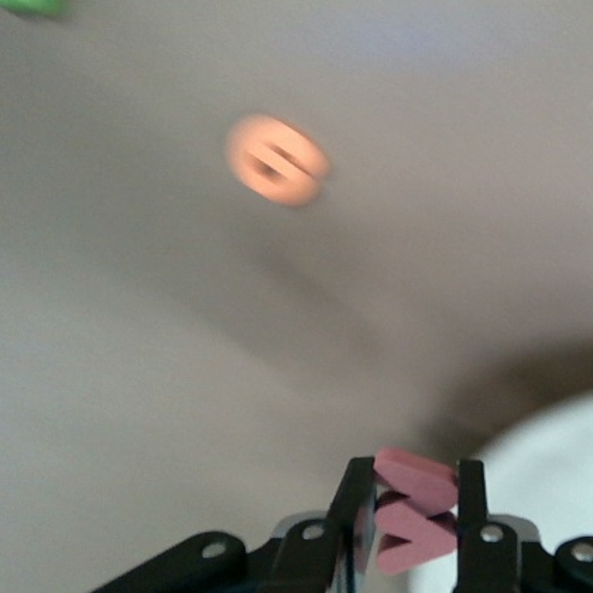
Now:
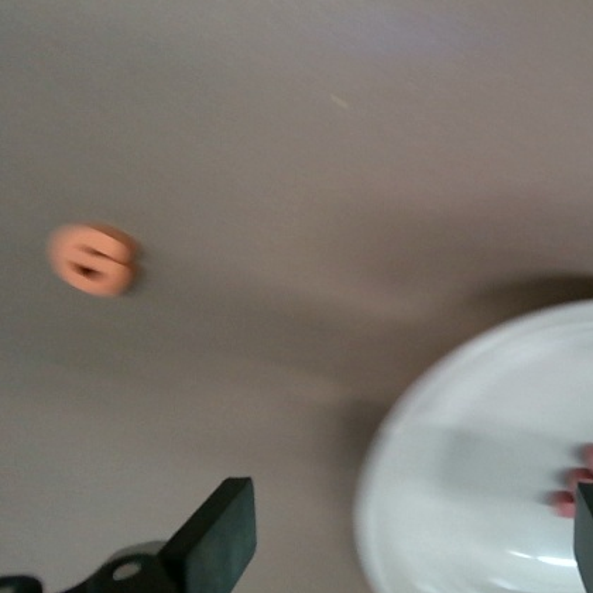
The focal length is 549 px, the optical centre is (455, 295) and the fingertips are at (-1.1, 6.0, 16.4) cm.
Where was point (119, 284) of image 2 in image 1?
[297, 196]
